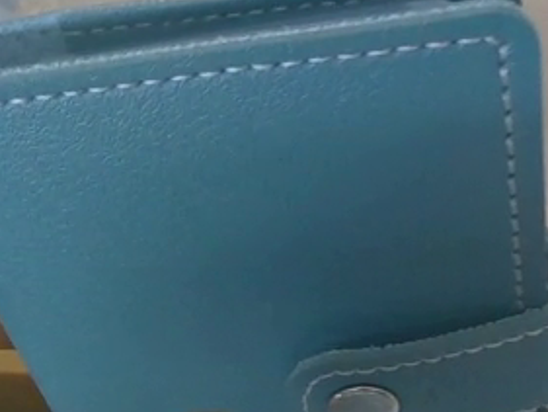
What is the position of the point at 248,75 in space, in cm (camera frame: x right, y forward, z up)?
(-0.3, 8.2, 1.4)

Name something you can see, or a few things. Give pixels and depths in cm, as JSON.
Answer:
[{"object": "snap strap", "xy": [445, 379], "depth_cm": 10.6}, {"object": "closed card holder", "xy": [252, 213], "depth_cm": 9.3}]

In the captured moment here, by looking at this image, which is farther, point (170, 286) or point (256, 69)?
point (170, 286)

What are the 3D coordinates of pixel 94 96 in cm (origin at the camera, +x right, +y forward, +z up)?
(-1.9, 8.5, 1.2)

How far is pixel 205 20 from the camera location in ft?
0.31

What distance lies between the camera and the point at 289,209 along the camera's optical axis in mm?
92

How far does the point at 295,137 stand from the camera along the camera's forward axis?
85mm

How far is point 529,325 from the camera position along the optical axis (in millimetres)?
98

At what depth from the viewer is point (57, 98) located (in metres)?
0.09

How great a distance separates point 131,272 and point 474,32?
0.171 ft

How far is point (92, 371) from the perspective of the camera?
113mm

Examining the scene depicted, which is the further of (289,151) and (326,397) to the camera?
(326,397)

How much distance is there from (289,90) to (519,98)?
0.03 m

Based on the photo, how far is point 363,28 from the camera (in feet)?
0.26

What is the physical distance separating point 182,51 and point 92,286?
0.04 metres

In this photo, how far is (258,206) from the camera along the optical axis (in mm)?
92

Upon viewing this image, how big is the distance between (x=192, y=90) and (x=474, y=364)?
53 mm
